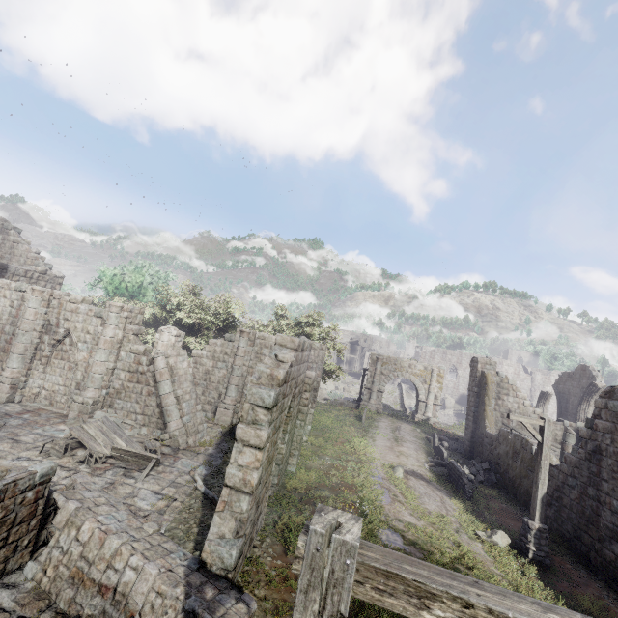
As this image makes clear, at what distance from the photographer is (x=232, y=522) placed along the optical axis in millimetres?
7047

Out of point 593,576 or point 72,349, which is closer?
point 593,576

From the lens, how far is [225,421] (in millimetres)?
19109

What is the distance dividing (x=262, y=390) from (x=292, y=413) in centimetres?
483

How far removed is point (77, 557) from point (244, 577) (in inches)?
142

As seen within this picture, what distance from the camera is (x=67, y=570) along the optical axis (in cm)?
597

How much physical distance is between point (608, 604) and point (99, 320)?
22.6m

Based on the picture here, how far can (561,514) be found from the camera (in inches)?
499

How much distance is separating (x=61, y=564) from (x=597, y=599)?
47.2 feet

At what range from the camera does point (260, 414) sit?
25.3ft

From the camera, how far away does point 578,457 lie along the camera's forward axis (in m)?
12.3

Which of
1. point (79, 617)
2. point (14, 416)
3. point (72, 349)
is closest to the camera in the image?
point (79, 617)

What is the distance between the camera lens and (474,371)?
23.2m

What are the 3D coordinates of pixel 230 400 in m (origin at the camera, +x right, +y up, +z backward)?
(-4.95, -5.74, -19.45)

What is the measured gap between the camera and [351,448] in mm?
18703

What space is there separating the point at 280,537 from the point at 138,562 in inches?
181

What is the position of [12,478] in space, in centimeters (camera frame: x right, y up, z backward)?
(-583, -332, -606)

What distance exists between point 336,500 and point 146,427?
9.85 m

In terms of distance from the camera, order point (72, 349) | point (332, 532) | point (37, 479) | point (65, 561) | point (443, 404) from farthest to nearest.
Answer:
point (443, 404) → point (72, 349) → point (37, 479) → point (65, 561) → point (332, 532)

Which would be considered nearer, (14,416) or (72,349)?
(14,416)

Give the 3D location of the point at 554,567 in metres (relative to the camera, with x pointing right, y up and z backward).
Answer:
(8.18, -8.60, -10.29)

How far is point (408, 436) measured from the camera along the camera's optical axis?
933 inches

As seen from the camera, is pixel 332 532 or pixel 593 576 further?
pixel 593 576
